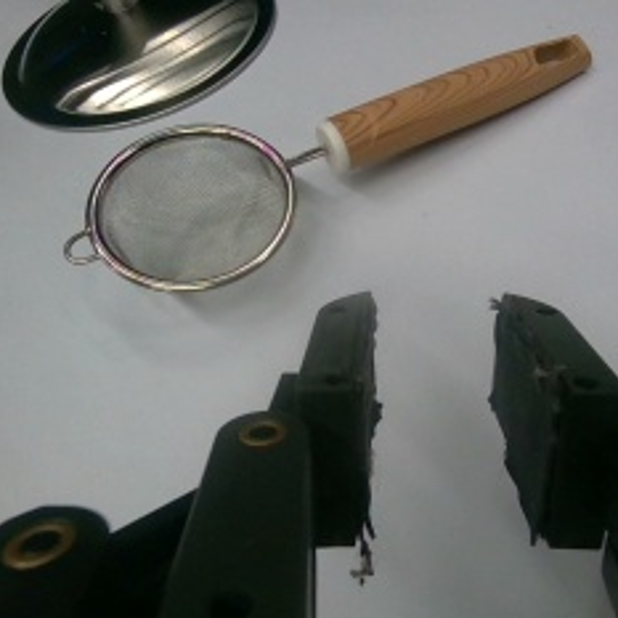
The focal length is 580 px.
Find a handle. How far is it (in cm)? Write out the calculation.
Position in the image: (444, 104)
Edge pixels: (446, 75), (465, 125)
Apparent span = √((465 - 446)² + (125 - 75)²) = 53 px
True span ≈ 2.0 cm
Distance from the camera = focal length · true span / apparent span = 580 · 2.0 / 53 = 21.9 cm
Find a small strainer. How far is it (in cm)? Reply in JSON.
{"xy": [189, 205], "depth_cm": 23.0}
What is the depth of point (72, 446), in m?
0.181
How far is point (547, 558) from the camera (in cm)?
14.8
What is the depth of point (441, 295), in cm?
19.5
